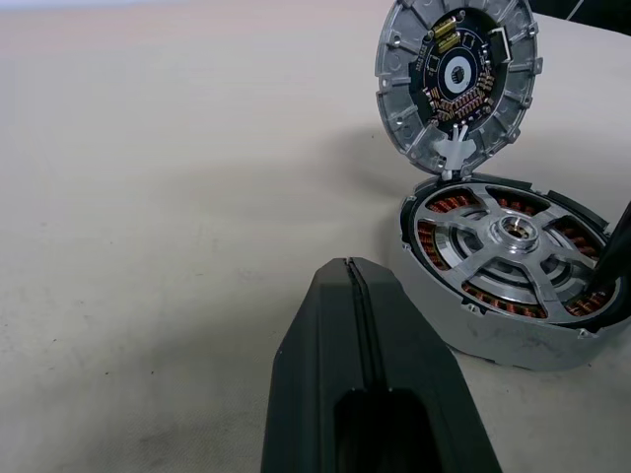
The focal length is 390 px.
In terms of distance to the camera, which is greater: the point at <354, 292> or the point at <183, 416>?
point at <183, 416>
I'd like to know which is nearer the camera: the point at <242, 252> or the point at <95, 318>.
point at <95, 318>
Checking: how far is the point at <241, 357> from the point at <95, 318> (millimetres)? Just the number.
56
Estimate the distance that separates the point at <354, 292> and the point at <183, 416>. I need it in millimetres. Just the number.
80
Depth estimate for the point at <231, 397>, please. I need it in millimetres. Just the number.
126
